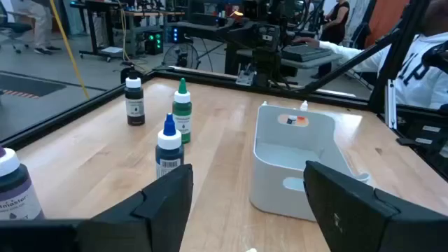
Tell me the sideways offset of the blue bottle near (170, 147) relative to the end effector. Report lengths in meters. Approximately 0.075m to the left.
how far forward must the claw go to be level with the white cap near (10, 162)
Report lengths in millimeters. About 83mm along the axis.
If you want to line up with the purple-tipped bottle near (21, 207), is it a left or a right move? Hmm, left.
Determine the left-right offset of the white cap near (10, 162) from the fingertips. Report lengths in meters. About 0.206m to the left, I think.
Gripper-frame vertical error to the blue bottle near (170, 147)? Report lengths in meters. It's 0.055m down.
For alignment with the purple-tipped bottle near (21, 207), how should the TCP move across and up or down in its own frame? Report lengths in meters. It's 0.210m to the left and 0.092m down.
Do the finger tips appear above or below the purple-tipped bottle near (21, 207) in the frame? The finger tips appear above the purple-tipped bottle near (21, 207) in the frame.
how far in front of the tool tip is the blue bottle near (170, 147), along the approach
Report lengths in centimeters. Approximately 14.4cm.
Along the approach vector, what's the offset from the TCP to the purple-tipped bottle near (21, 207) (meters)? About 0.083m along the axis.
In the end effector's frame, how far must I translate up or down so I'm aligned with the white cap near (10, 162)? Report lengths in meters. It's 0.043m down.
